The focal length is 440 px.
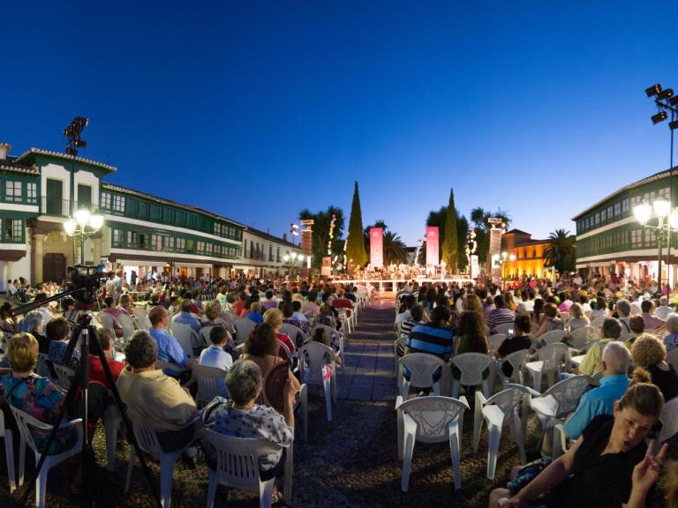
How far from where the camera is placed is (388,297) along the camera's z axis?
23743mm

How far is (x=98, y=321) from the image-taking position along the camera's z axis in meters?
8.03

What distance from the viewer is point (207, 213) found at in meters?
47.7

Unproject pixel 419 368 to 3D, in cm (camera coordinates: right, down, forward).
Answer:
(96, 135, 518)

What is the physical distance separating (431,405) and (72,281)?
2.99m

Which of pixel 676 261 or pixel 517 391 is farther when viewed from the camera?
pixel 676 261

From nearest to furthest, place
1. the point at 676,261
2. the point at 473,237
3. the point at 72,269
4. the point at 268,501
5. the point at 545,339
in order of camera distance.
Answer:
the point at 268,501 → the point at 72,269 → the point at 545,339 → the point at 676,261 → the point at 473,237

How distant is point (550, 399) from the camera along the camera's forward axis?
4.21m

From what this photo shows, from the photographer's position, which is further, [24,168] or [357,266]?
[357,266]

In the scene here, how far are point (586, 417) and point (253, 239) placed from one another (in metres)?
60.9

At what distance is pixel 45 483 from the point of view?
3.25 metres

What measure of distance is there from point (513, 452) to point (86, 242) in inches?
1358

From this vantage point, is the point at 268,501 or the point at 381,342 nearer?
the point at 268,501

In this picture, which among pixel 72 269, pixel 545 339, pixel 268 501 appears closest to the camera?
pixel 268 501

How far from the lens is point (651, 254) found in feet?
99.3

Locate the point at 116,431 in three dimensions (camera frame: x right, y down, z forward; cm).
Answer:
(-199, 159, 400)

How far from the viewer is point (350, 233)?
41.6 metres

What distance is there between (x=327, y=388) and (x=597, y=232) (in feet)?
149

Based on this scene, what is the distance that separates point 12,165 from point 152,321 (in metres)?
29.2

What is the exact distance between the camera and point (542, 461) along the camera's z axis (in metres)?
2.68

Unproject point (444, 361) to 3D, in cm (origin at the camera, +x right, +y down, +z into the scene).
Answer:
(136, 138, 561)

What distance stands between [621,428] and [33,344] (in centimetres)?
412

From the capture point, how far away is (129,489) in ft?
12.1
